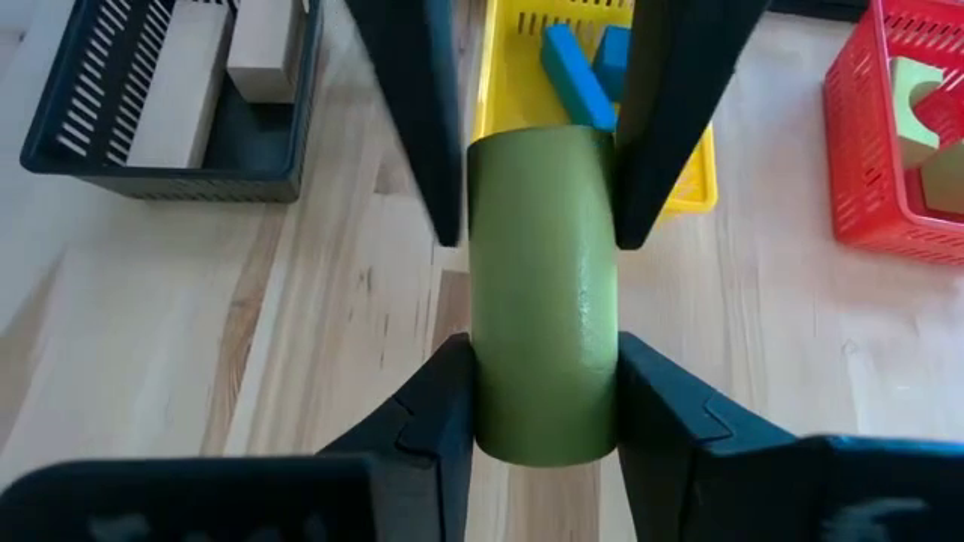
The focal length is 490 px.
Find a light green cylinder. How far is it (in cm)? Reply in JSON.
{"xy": [539, 213], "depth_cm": 8.7}
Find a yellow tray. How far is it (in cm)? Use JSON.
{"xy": [520, 104], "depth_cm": 30.0}
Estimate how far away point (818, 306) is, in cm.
27.3
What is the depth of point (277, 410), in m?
0.232
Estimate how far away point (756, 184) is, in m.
0.297
